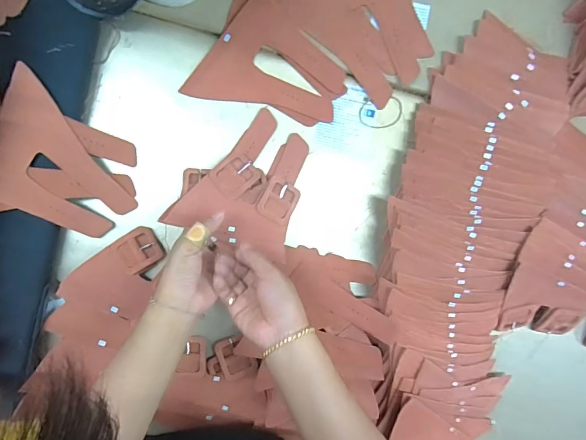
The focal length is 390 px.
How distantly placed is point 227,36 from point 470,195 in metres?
0.349

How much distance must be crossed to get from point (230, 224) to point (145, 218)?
0.372 feet

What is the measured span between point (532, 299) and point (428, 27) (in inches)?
14.72

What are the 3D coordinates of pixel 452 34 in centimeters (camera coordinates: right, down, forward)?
(19.6, -23.0, 51.8)

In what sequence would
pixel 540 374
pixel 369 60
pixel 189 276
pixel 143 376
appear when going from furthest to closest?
pixel 540 374 > pixel 369 60 > pixel 189 276 > pixel 143 376

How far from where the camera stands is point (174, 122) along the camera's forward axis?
48.2 centimetres

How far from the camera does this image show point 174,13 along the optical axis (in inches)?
18.24

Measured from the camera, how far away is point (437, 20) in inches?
20.40

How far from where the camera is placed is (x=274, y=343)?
384mm

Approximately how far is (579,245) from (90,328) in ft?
2.050

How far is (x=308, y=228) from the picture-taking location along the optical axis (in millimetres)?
524

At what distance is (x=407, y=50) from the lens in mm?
510

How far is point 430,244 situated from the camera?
49.2 centimetres

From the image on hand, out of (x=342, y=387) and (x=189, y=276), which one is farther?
(x=189, y=276)

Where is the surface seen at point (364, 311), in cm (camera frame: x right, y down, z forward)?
(8.9, 11.8, 50.8)

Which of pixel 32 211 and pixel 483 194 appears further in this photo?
pixel 483 194

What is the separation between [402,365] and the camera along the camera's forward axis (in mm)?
499

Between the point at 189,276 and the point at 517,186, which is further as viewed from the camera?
the point at 517,186

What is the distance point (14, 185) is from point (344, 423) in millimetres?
424

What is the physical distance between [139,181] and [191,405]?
29.5 centimetres

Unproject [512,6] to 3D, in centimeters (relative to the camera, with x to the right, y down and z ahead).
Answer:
(27.6, -27.0, 53.8)

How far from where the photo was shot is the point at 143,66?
468mm

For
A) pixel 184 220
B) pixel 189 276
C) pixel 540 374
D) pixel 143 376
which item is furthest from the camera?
pixel 540 374
